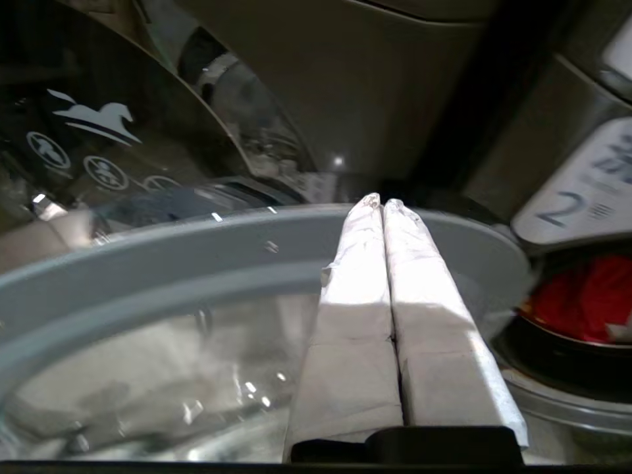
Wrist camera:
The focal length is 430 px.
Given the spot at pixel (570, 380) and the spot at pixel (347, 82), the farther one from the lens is the spot at pixel (570, 380).
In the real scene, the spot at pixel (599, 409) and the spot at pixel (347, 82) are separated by 26.4 inches, point to point.
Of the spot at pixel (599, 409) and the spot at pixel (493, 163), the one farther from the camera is the spot at pixel (599, 409).
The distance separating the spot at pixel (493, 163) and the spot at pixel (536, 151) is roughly 1.4 inches.
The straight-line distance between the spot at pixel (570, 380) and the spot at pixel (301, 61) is 25.0 inches.
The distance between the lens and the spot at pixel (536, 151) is 12.3 inches.
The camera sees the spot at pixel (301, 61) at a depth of 12.3 inches.
